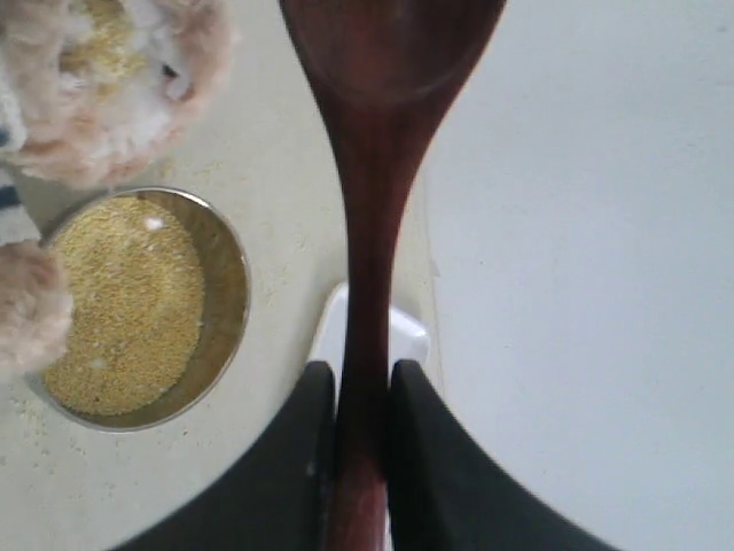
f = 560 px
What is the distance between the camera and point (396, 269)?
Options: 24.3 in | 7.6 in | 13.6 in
24.3 in

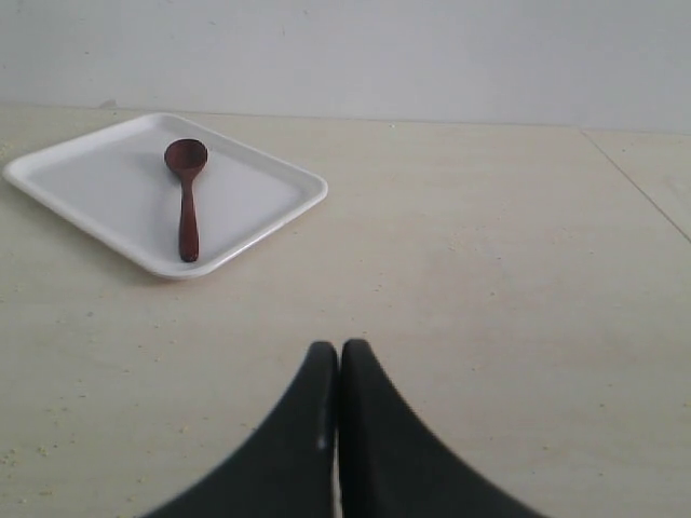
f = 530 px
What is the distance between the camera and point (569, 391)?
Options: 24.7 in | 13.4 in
13.4 in

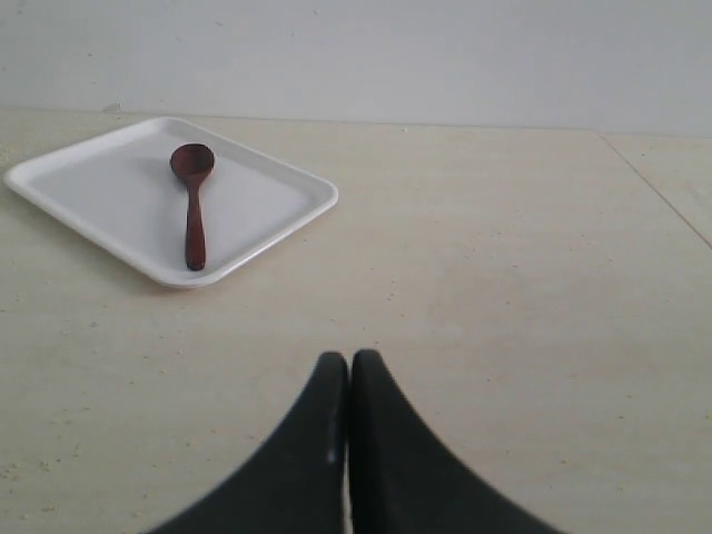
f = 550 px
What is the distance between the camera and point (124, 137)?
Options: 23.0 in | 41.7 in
23.0 in

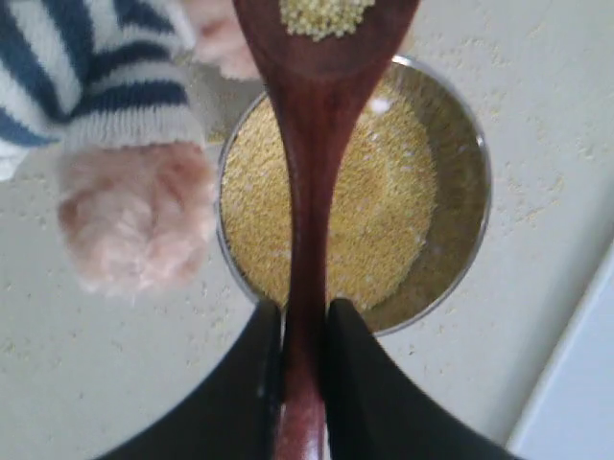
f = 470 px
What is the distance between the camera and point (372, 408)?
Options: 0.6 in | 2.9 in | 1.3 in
2.9 in

